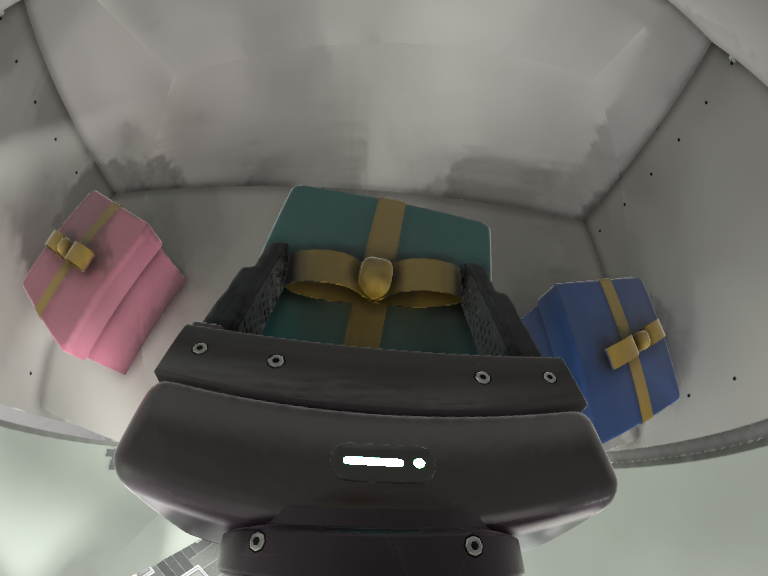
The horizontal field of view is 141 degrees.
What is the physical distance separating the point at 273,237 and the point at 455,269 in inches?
4.23

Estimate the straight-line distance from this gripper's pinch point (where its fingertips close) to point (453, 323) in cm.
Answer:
5.1

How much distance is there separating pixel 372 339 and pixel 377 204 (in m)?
0.091

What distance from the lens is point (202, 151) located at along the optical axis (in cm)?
31.9

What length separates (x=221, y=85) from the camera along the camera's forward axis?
245 millimetres

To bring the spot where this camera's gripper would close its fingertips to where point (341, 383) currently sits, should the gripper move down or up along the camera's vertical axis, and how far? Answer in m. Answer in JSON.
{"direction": "down", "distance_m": 0.031}

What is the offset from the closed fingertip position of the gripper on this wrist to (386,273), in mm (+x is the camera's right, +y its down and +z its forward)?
(5, 3, -14)

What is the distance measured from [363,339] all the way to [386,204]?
0.092 metres

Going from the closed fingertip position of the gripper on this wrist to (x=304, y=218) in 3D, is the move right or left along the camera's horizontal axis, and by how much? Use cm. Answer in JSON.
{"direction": "left", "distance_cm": 4.6}

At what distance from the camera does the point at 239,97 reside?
0.858 feet

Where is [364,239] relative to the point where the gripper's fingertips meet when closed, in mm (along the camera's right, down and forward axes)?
(-7, -19, 22)

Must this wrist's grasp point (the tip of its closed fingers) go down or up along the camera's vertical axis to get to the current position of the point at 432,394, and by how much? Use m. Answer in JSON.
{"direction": "down", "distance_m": 0.034}

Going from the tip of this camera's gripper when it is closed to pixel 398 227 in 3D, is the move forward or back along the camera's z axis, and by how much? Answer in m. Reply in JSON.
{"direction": "forward", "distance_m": 0.027}

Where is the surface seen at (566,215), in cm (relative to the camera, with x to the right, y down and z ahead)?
(28.6, -11.4, 42.2)

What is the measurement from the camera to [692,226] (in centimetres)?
22.0

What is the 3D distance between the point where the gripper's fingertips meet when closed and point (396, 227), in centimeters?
4.0

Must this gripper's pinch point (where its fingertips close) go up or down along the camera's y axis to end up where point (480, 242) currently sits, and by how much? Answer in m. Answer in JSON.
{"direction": "up", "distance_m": 0.019}

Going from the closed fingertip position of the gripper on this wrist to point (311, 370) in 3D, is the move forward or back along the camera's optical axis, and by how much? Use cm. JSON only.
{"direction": "back", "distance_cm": 9.5}

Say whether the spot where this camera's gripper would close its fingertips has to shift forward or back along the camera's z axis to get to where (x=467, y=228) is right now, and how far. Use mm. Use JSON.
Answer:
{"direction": "forward", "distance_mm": 36}

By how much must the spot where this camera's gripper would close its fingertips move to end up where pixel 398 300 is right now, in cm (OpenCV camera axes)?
(1.2, 1.7, 0.4)
